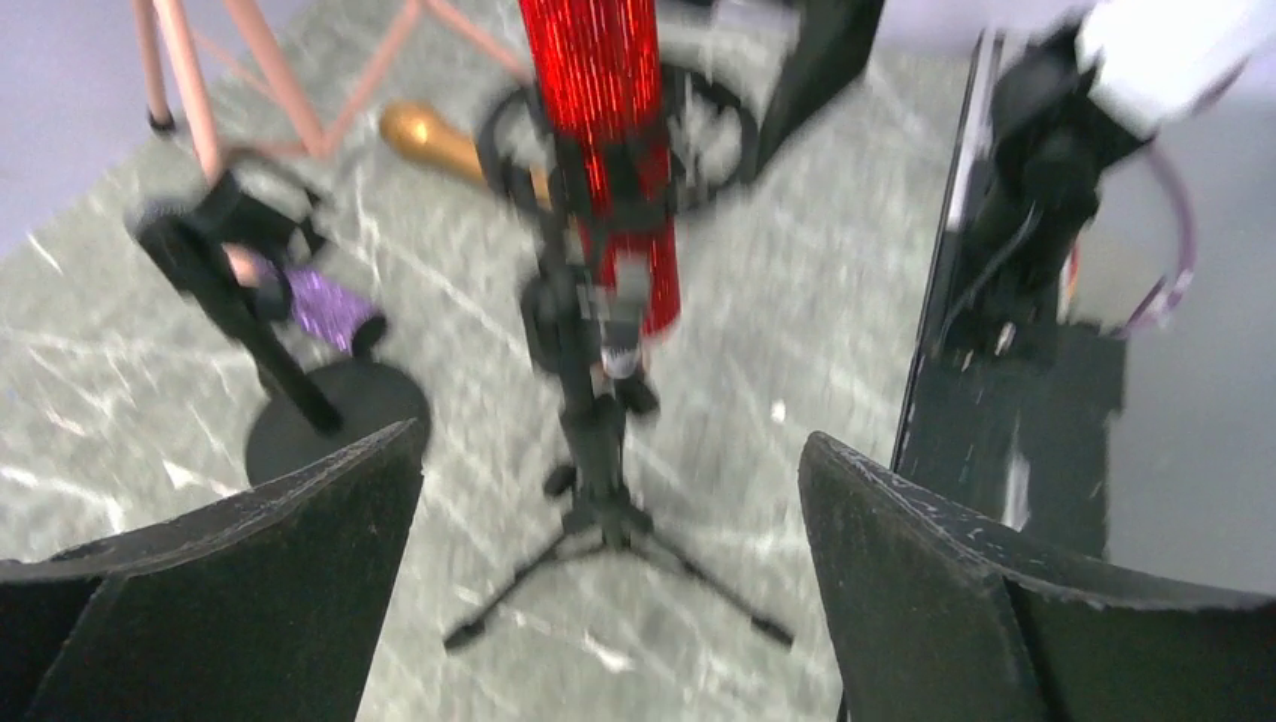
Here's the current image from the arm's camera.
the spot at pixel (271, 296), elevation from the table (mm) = 144
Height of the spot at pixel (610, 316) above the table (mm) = 226
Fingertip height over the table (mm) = 234
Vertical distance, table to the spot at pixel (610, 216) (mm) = 214
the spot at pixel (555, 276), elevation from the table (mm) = 231
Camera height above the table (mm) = 369
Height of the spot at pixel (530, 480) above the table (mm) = 0
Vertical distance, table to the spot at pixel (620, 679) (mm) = 0
